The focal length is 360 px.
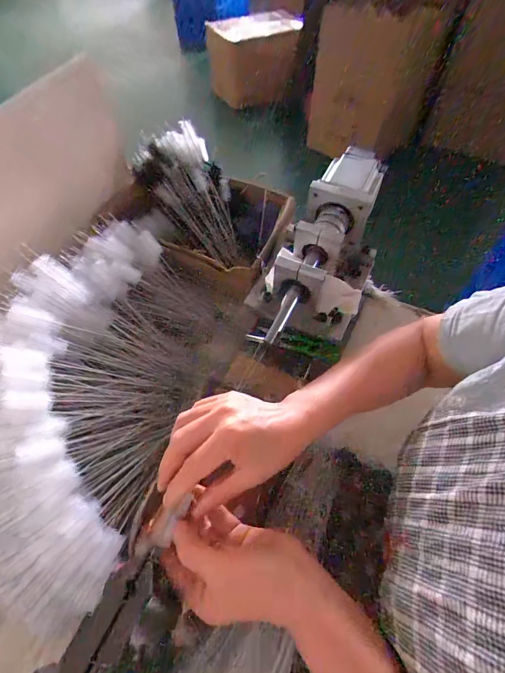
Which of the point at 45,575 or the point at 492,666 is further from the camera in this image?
the point at 45,575

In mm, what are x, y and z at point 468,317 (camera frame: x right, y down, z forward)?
(198, -18, 333)

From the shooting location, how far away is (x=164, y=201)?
0.633 metres

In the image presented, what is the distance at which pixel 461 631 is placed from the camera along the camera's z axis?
21.4 centimetres

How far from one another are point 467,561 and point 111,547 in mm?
315

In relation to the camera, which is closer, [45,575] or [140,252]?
[45,575]

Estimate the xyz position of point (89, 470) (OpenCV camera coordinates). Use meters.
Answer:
(-0.167, 0.137, 0.369)

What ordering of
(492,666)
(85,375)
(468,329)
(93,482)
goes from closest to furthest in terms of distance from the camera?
(492,666)
(468,329)
(93,482)
(85,375)

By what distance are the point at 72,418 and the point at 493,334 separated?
1.333 ft

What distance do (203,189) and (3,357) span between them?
42.6 cm

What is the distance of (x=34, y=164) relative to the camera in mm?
575

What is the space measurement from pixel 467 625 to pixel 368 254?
44.3cm

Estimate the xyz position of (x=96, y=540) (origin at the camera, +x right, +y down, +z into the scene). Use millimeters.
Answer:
(-156, 203, 361)

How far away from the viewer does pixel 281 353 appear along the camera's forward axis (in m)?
0.523

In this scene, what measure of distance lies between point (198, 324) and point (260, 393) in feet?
0.461

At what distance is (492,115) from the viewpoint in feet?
1.269

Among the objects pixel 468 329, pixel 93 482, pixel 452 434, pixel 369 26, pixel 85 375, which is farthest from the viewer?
pixel 369 26

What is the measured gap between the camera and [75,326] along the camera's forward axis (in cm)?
42.2

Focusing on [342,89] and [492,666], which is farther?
[342,89]

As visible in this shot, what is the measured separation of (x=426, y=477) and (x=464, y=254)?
0.375m

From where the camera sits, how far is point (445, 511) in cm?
26.2

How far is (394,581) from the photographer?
28.2 centimetres

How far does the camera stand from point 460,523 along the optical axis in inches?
9.76
